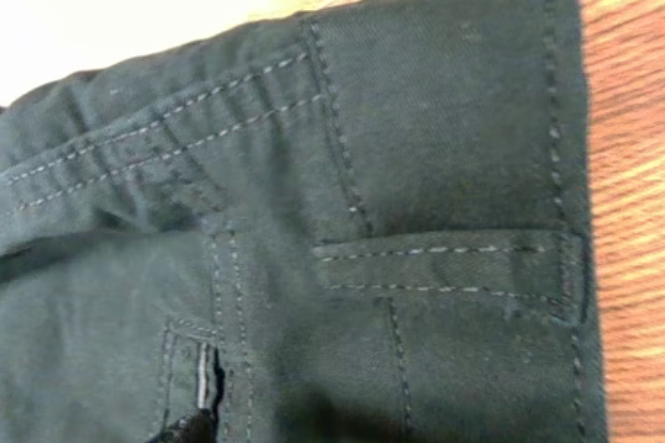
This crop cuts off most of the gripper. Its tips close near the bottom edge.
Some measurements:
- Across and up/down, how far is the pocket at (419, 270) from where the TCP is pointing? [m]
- right 0.006 meters, then up 0.038 meters
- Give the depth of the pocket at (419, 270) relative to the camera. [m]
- 0.075 meters
